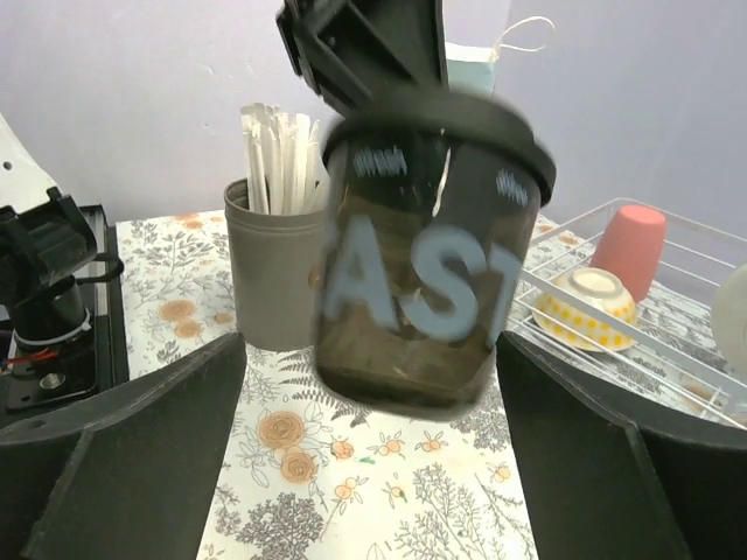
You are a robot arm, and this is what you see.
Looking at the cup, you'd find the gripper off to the right in this shot.
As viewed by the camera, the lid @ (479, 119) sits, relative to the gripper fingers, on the right.
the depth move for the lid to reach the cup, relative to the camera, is farther
